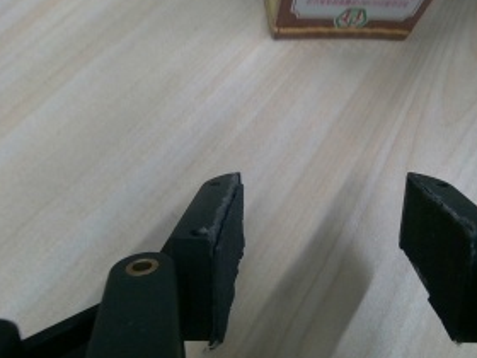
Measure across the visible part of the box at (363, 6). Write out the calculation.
True size ≈ 6.3 cm
Endpoints: (266, 6), (426, 6)
Size in the image = 426 − 266 = 160 px
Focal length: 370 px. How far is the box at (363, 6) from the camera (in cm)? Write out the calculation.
Depth = focal length × true size ÷ size in the image = 370 × 6.3 ÷ 160 = 14.6 cm
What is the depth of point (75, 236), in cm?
10.7
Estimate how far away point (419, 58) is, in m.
0.161
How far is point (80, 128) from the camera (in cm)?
11.9
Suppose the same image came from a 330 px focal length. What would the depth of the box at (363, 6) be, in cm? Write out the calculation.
Depth = focal length × true size ÷ size in the image = 330 × 6.3 ÷ 160 = 13.0 cm
